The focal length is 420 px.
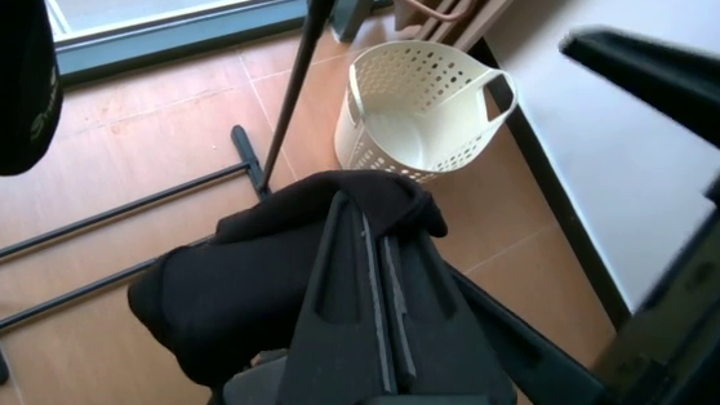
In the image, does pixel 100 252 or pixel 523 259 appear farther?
pixel 523 259

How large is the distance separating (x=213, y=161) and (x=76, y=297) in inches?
19.30

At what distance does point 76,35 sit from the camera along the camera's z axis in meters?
1.131

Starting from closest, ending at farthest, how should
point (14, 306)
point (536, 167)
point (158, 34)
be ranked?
point (14, 306) < point (158, 34) < point (536, 167)

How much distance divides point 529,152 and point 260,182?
1022 mm

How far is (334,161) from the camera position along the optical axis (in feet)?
4.462

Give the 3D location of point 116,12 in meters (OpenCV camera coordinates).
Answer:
(-0.702, -0.549, 1.187)

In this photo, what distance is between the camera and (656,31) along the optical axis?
3.737 feet

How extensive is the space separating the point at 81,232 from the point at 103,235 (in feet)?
0.168

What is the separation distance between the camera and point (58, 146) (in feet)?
3.522

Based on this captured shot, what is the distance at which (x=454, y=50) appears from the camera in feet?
3.996

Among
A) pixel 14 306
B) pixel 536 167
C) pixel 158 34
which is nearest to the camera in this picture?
pixel 14 306

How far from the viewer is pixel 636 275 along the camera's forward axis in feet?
4.691

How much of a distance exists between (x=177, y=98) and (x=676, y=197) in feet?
4.834

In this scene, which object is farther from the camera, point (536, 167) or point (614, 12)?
point (536, 167)

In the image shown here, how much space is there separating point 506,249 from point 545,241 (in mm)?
170

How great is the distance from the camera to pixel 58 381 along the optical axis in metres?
0.914

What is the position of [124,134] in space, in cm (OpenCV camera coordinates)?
(-65.5, -18.8, 113.9)

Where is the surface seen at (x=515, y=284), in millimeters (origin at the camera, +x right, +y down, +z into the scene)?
(523, 278, 1443)

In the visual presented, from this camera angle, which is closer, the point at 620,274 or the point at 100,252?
the point at 100,252

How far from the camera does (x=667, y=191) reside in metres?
1.262

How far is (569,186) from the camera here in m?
1.548

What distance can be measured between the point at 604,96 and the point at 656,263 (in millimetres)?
552
